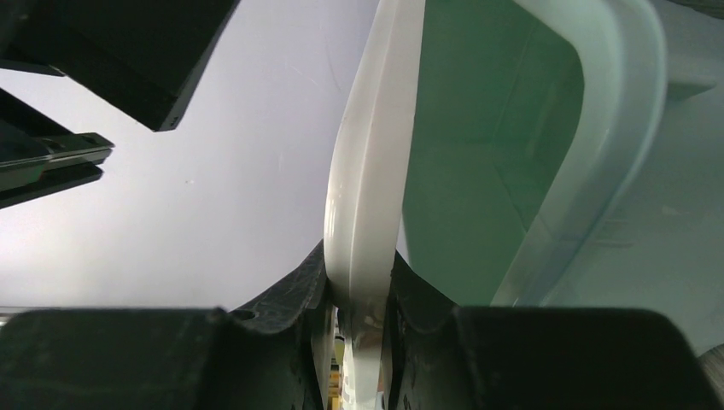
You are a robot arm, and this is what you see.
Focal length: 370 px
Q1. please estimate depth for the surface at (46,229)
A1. 53cm.

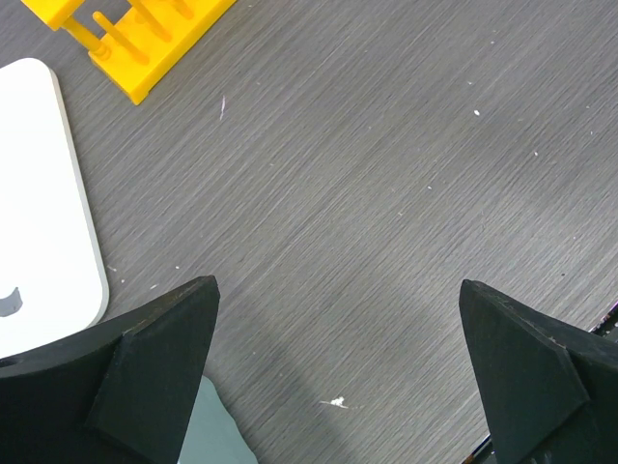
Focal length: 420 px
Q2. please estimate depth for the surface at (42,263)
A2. 42cm.

